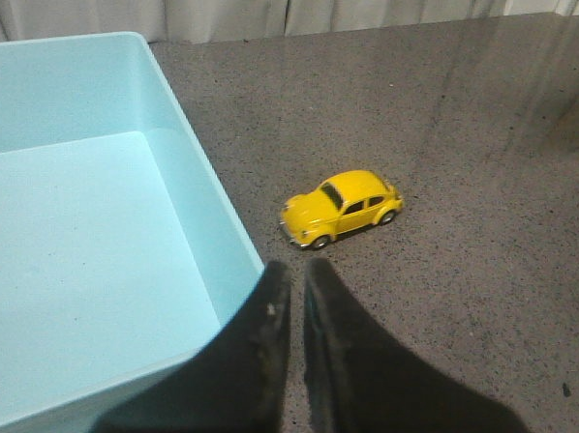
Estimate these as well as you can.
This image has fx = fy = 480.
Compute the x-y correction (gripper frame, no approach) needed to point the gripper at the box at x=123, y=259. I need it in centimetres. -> left by 12.7, down by 11.0
